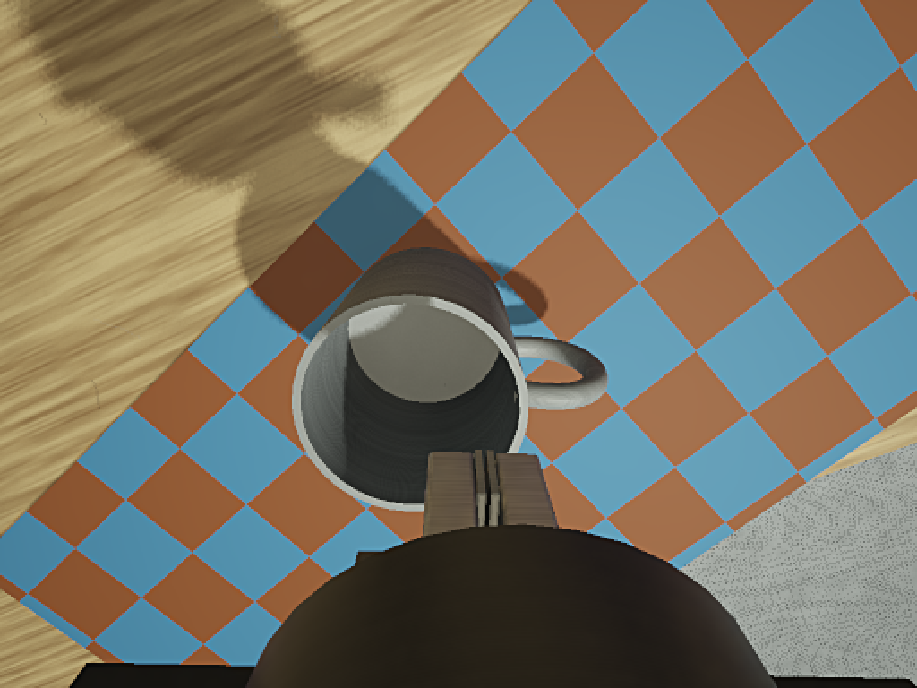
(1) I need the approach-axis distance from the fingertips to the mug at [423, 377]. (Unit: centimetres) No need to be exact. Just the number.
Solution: 15
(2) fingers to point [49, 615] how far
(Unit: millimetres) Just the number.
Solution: 347
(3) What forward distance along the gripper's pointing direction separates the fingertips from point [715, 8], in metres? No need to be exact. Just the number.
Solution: 0.15
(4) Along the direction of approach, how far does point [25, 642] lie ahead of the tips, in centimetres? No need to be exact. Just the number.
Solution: 16
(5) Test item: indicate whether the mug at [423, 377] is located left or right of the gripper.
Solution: left
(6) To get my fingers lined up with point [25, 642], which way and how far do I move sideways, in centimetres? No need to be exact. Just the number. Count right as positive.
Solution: -27
